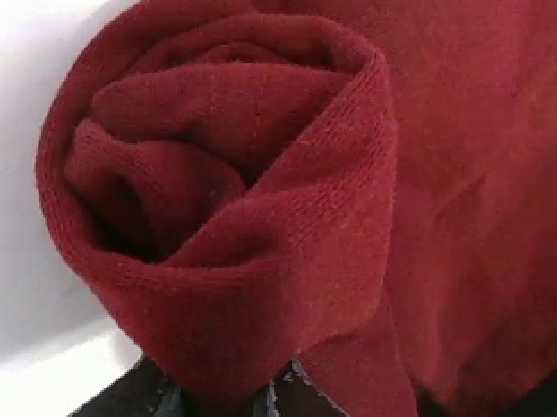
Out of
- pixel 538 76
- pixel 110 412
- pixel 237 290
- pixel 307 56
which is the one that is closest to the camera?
pixel 110 412

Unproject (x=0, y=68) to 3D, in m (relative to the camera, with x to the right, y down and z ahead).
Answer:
(-0.047, -0.023, 0.118)

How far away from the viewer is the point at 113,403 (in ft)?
0.30

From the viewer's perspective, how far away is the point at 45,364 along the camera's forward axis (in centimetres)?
14.7

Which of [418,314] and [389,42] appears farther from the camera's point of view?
[418,314]

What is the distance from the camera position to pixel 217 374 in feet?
0.38

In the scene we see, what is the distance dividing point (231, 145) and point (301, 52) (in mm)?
23

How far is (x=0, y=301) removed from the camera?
134 millimetres

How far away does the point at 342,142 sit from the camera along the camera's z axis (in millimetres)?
124

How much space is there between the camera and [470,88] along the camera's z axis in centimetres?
16.4

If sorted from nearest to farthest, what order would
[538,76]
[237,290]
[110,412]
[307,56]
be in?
[110,412], [237,290], [307,56], [538,76]

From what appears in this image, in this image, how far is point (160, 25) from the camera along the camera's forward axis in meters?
0.13

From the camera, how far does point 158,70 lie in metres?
0.13

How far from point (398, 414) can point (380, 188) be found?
84 millimetres

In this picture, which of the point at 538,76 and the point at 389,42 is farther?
the point at 538,76

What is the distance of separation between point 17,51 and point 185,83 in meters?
0.03

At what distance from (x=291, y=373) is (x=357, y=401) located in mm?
70

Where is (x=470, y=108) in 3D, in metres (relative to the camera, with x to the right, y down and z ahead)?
(0.045, -0.023, 0.167)

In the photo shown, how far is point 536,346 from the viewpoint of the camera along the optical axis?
0.761 feet

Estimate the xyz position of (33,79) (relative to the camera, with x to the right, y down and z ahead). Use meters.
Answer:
(-0.043, -0.022, 0.122)

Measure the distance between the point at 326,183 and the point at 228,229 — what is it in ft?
0.06

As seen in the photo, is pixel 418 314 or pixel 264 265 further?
pixel 418 314

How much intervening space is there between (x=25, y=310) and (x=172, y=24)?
0.06m
